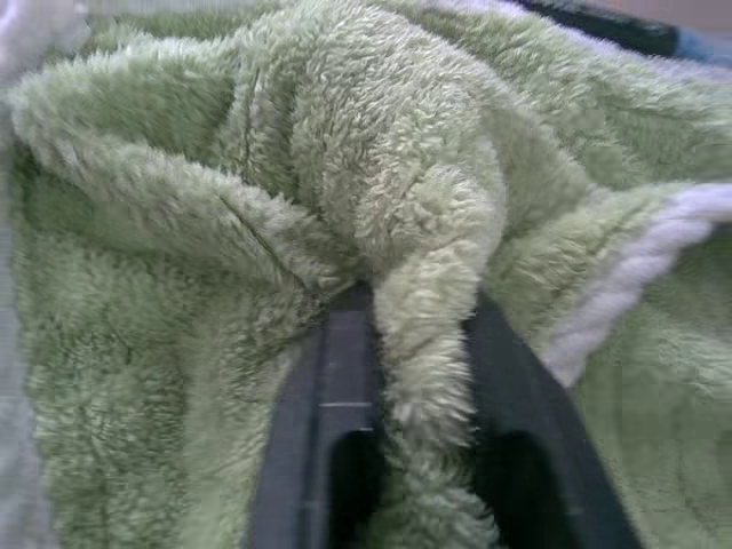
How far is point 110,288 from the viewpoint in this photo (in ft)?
0.29

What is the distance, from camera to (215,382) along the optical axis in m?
0.09

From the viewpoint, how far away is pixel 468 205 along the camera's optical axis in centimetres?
7.2

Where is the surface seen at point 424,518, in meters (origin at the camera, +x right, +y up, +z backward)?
(0.008, -0.033, -0.060)

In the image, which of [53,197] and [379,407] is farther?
[53,197]

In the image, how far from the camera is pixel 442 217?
72 mm

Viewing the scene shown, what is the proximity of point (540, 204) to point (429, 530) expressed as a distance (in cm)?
6.9

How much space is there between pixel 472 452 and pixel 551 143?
0.236ft

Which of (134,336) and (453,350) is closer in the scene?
(453,350)

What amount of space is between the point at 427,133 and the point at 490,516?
0.06 meters

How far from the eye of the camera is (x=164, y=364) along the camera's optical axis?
90 millimetres

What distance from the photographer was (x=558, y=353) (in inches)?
3.26

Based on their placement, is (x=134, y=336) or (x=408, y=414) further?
(x=134, y=336)

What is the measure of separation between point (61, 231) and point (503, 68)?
0.10 metres

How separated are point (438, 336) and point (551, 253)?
0.04 metres

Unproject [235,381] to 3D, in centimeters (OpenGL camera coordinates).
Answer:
(-2.6, -2.1, -9.0)

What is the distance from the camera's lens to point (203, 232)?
85 millimetres

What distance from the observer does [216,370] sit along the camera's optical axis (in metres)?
0.09

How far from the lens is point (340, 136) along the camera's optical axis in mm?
83

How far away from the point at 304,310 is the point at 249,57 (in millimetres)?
51

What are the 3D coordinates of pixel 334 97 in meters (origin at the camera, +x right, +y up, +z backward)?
(-0.006, 0.033, -0.084)
